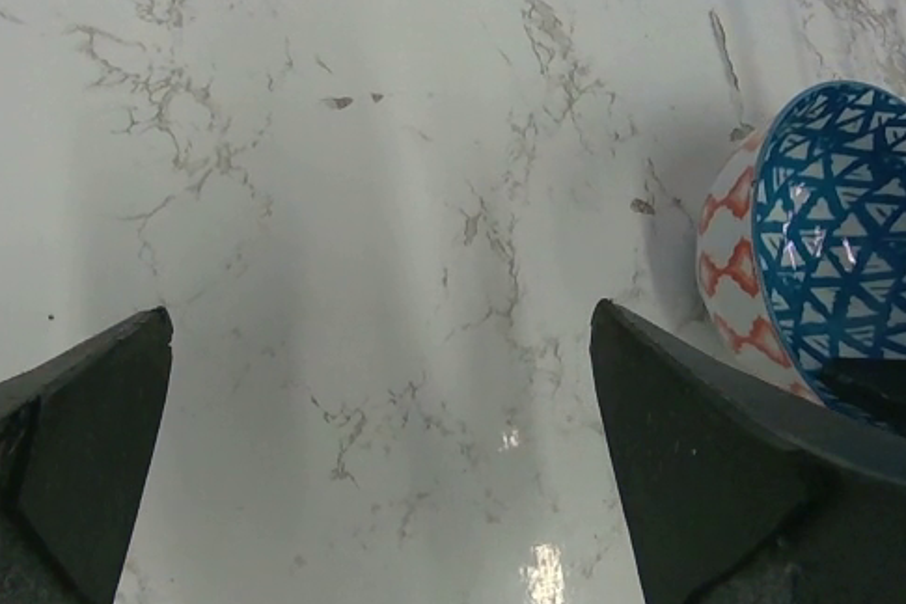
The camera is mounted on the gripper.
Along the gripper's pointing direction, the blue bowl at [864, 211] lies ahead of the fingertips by 10.0 cm.
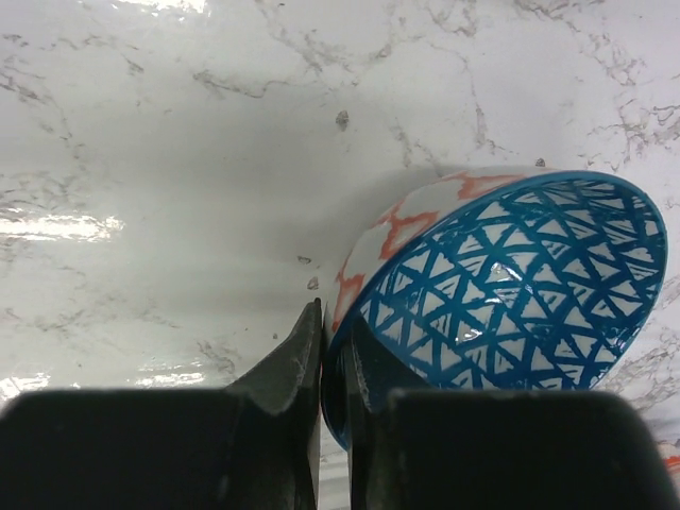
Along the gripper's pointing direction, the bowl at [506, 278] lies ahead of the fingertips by 2.8 cm.
